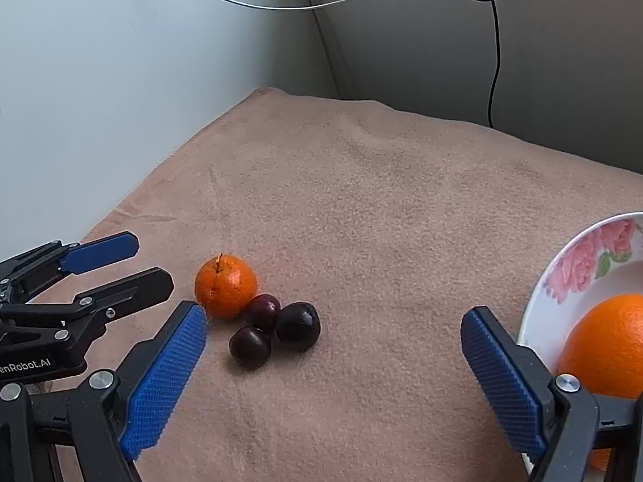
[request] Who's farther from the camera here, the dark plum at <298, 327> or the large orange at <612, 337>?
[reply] The dark plum sits farther back.
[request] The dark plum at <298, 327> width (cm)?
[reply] About 2.4 cm across.
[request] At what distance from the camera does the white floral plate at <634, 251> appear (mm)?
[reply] That's 143 mm.
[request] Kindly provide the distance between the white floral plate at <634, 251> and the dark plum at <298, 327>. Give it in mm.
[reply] That's roughly 196 mm.
